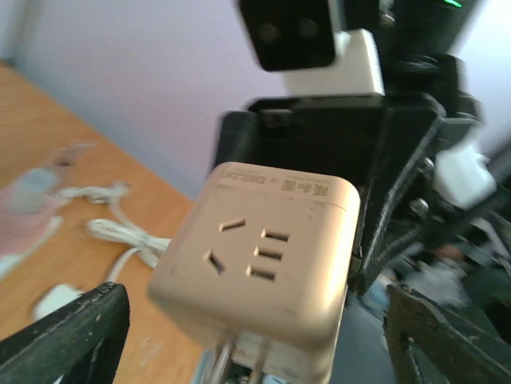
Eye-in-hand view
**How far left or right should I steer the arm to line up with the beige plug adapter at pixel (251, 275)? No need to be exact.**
1mm to the left.

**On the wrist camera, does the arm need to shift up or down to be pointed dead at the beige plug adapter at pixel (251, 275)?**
Up.

